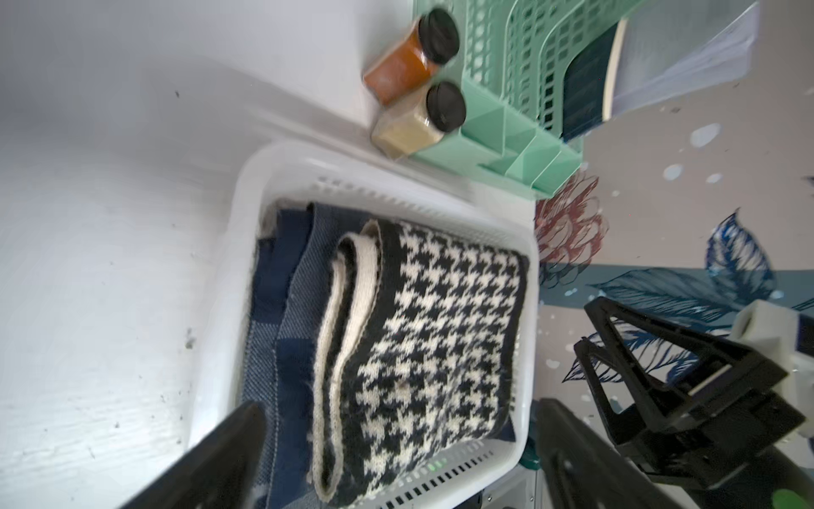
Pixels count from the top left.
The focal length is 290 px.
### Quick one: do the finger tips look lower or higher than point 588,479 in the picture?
Higher.

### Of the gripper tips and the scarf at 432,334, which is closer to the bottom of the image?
The gripper tips.

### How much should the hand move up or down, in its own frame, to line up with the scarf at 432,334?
Down 8.4 cm.

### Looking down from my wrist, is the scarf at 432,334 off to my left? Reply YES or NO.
NO.

